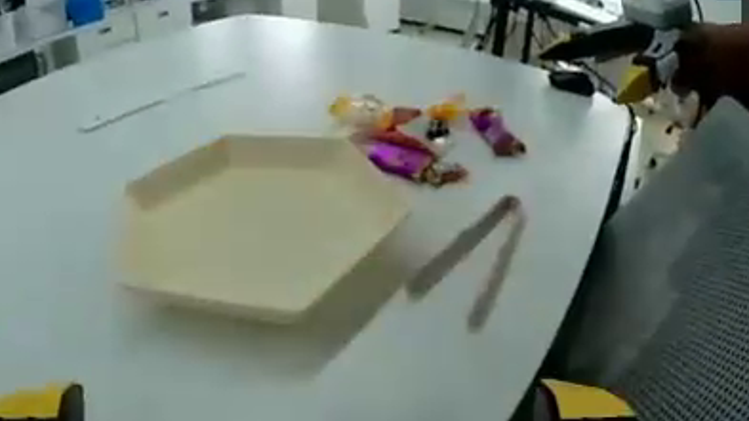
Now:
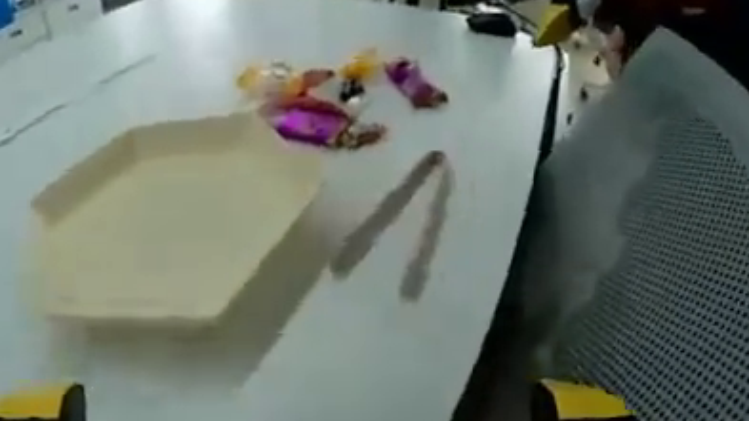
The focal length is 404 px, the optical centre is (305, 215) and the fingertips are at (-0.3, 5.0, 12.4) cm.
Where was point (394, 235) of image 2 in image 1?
[466, 268]
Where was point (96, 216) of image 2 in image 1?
[186, 210]
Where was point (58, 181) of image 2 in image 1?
[152, 173]
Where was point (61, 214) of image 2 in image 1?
[154, 202]
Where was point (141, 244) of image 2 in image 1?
[229, 242]
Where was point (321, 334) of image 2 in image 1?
[389, 348]
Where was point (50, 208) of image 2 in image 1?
[143, 195]
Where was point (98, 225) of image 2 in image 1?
[187, 219]
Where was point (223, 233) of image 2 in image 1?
[309, 243]
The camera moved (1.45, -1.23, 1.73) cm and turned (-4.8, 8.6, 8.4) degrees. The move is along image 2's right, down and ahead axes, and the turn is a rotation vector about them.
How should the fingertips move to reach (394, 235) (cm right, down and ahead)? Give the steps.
Match in image 1: (466, 268)
Lens distortion: too large to triangulate
Depth ≈ 26.0 cm
Right of the camera = (x − centre x) × depth ÷ focal length = (394 − 305) × 26.0 ÷ 404 = 5.7 cm
Down from the camera = (y − centre y) × depth ÷ focal length = (235 − 215) × 26.0 ÷ 404 = 1.3 cm
From the fingertips = (right, down, depth) − fingertips = (5.7, 1.3, 26.0) − (-0.3, 5.0, 12.4) = (6.0, -3.7, 13.6) cm
Between the fingers? no
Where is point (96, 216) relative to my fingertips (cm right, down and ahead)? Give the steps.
Match in image 1: (186, 210)
Lens distortion: too large to triangulate
Depth ≈ 28.4 cm
Right of the camera ≈ -16.3 cm
Down from the camera ≈ 0.0 cm
From the fingertips = (right, down, depth) − fingertips = (-16.3, 0.0, 28.4) − (-0.3, 5.0, 12.4) = (-16.0, -5.0, 16.0) cm
Between the fingers? no
